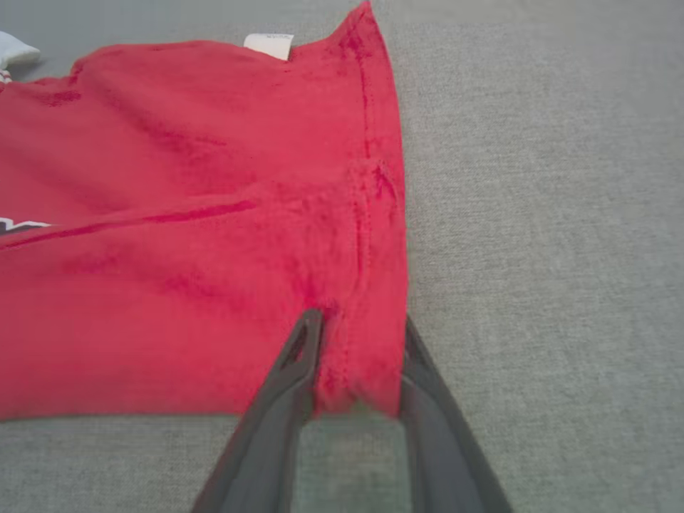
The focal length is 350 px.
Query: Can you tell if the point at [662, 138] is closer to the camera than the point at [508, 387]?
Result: nope
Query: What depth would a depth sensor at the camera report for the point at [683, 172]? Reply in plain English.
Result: Depth: 0.146 m.
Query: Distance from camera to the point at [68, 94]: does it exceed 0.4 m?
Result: nope
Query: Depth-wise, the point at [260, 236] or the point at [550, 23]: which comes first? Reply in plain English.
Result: The point at [260, 236] is the nearer one.
